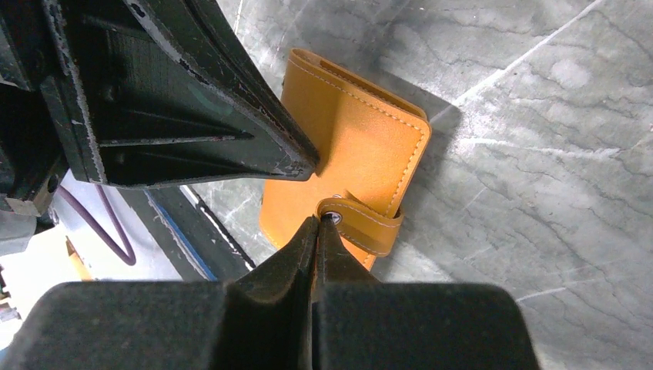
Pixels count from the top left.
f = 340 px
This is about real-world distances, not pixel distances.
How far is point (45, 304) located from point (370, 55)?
5 inches
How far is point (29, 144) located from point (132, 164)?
1 inch
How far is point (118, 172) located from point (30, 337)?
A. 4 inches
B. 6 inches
A
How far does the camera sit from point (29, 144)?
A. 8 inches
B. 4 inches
B
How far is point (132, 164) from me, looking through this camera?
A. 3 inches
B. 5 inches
B
